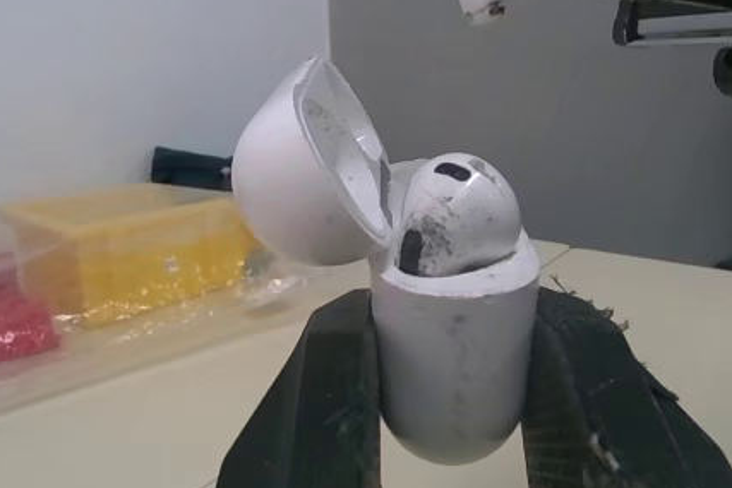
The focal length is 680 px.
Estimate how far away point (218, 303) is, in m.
0.488
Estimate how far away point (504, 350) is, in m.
0.076
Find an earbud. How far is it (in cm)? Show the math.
Location: (462, 209)
Edges: (459, 154), (459, 273)
Size in pixels = 273 - 154 = 119 px
Physical size ≈ 1.4 cm
Distance from the camera = focal length × physical size / size in pixels = 680 × 1.4 / 119 = 8.0 cm
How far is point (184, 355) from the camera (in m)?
0.433
